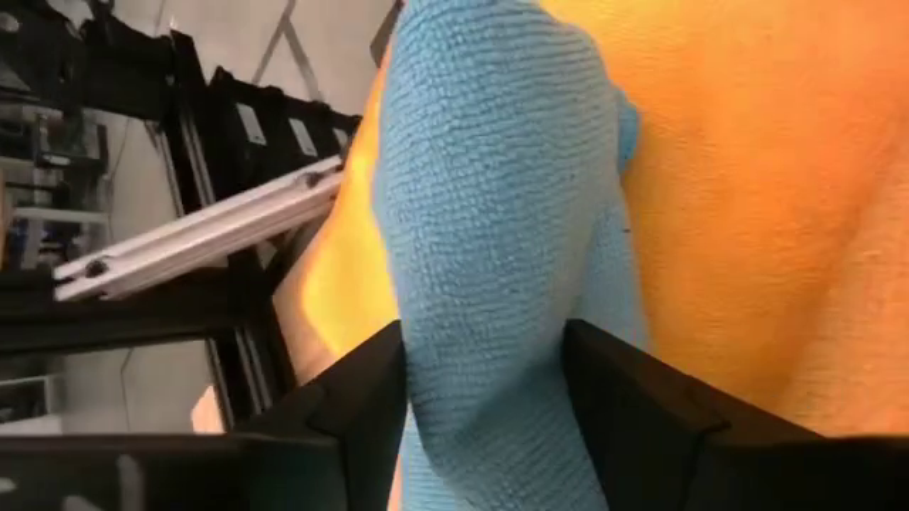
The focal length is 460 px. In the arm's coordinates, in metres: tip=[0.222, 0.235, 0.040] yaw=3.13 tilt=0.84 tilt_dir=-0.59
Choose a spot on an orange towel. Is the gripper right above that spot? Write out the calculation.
Orange towel: pixel (739, 185)
Going straight down, the gripper lands at: (494, 336)
Error right in the image ≈ 0.045 m
Error up in the image ≈ 0.037 m
Image right, in the arm's axes = (cos(yaw), sin(yaw)) = (cos(3.13), sin(3.13)) = (-1.000, 0.012)
Image up, in the arm's axes = (-sin(yaw), cos(yaw)) = (-0.012, -1.000)
Move = error right · image right + error up · image up = 0.045 · (-1.000, 0.012) + 0.037 · (-0.012, -1.000) = (-0.045, -0.036) m
New position = tip + move = (0.222, 0.235) + (-0.045, -0.036) = (0.177, 0.199) m
Length of the move = √((-0.045)² + (-0.036)²) = 0.058 m
Lined up (within 0.02 m)? 0.058 ≥ 0.02, so no
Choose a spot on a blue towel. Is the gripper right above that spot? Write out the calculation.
Blue towel: pixel (483, 284)
Going straight down, the gripper lands at: (494, 336)
Error right in the image ≈ 0.011 m (measured parallel to the ground, though from here the point appears left of the landing spot)
Error up in the image ≈ 0.012 m
Image right, in the arm's axes = (cos(yaw), sin(yaw)) = (cos(3.13), sin(3.13)) = (-1.000, 0.012)
Image up, in the arm's axes = (-sin(yaw), cos(yaw)) = (-0.012, -1.000)
Move = error right · image right + error up · image up = 0.011 · (-1.000, 0.012) + 0.012 · (-0.012, -1.000) = (-0.011, -0.012) m
New position = tip + move = (0.222, 0.235) + (-0.011, -0.012) = (0.211, 0.223) m
Length of the move = √((-0.011)² + (-0.012)²) = 0.016 m
Lined up (within 0.02 m)? 0.016 < 0.02, so yes
